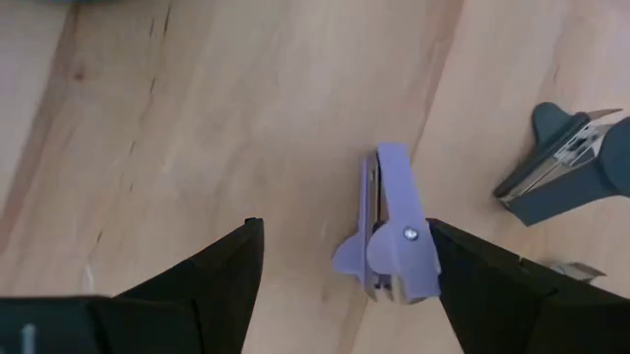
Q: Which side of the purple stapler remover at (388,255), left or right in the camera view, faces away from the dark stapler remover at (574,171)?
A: Left.
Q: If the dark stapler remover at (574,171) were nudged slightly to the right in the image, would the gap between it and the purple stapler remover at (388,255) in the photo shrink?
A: No.
